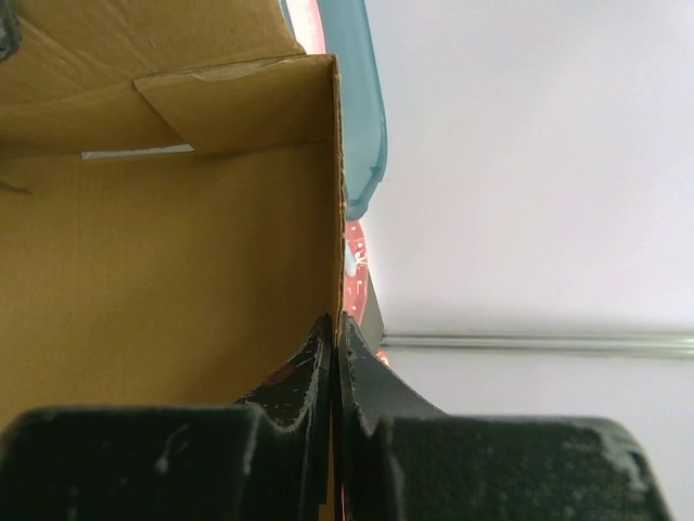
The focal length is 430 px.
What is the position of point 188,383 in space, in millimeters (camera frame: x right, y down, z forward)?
(-64, 48, 170)

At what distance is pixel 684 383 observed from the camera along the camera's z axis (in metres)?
0.68

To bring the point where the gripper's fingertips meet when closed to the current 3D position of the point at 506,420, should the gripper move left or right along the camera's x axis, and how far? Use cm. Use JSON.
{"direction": "right", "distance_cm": 1.6}

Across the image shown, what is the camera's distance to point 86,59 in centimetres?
14.3

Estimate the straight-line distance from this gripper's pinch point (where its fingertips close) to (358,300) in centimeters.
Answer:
51.5

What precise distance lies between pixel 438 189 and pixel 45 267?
22.72 inches

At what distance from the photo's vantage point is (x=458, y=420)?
0.03 metres

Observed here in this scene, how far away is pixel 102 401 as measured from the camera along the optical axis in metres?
0.17

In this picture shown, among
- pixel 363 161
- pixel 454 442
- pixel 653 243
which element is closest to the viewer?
pixel 454 442

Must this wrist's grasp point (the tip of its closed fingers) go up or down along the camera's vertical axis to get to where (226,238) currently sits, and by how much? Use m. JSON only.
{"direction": "up", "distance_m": 0.031}

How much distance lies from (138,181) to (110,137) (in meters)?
0.02

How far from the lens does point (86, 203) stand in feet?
0.62

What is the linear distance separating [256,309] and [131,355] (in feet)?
0.18

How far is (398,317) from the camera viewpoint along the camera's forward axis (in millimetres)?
863

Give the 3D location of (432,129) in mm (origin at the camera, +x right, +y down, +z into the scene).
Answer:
(125, -197, 623)

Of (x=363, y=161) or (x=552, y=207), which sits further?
(x=552, y=207)

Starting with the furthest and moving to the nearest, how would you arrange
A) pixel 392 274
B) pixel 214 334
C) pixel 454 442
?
pixel 392 274 → pixel 214 334 → pixel 454 442

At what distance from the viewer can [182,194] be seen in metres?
0.19

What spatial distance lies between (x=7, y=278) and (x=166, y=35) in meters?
0.13

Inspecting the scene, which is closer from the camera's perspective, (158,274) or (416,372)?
(158,274)

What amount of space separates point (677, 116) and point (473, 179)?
0.26 metres

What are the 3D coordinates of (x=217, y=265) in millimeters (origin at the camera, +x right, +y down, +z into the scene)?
(-54, 1, 179)

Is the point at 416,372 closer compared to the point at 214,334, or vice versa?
the point at 214,334

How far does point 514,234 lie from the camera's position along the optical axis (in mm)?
690

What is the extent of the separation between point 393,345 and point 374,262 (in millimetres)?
194

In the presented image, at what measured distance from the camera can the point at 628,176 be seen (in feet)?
1.95

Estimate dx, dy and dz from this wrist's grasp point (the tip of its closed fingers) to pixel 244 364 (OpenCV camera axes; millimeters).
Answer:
(-37, 20, 20)
